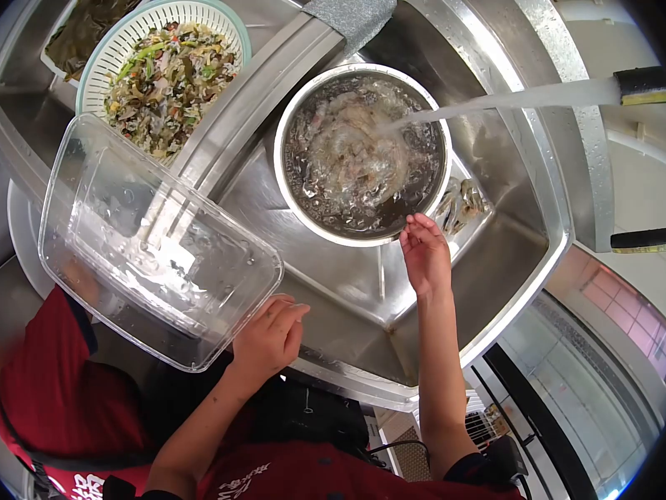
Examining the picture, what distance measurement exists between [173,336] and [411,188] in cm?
41.9

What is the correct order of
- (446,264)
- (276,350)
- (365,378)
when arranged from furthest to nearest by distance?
(365,378)
(446,264)
(276,350)

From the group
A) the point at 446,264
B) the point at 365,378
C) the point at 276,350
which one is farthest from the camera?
the point at 365,378

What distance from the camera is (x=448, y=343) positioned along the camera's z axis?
0.312 metres

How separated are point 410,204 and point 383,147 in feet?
0.348

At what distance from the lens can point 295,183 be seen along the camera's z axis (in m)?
0.358

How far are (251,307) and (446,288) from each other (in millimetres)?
250

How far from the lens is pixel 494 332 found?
0.422 m

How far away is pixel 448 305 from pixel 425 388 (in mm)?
124

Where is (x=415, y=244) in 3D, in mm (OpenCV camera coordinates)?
(131, -8, 391)

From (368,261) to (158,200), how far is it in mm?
446

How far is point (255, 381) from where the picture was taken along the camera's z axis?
0.881ft

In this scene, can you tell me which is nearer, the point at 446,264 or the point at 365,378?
the point at 446,264

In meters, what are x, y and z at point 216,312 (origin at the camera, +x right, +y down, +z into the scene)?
(-0.137, 0.075, 0.274)

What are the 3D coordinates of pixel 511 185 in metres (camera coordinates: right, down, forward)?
(0.416, -0.146, 0.472)

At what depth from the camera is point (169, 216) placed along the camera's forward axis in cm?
21.9

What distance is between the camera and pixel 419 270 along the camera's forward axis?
0.348 meters

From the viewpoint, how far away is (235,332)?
239mm

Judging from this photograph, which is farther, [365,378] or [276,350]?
[365,378]

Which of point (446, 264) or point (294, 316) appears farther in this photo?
point (446, 264)

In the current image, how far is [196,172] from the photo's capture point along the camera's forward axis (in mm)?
209

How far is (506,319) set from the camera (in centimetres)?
41.5

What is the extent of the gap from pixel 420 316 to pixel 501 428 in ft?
13.139
